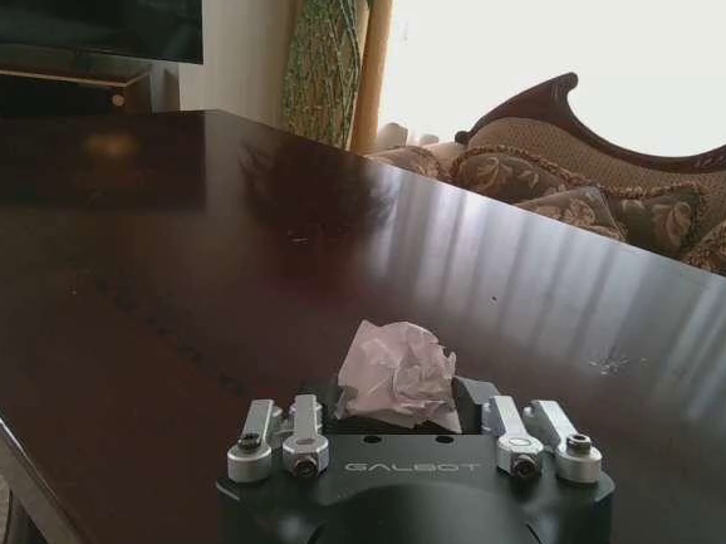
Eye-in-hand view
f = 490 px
Please give distance of the table at (x=166, y=250) from point (x=227, y=48). Use m. 2.50m
How far does the table at (x=166, y=250) lie from the point of view of this shot (m)? 0.32m
In this picture, how far from the camera is point (x=568, y=167) (m)? 1.47m
So how far away from us is point (x=227, y=48) in this picture (m)? 2.48m
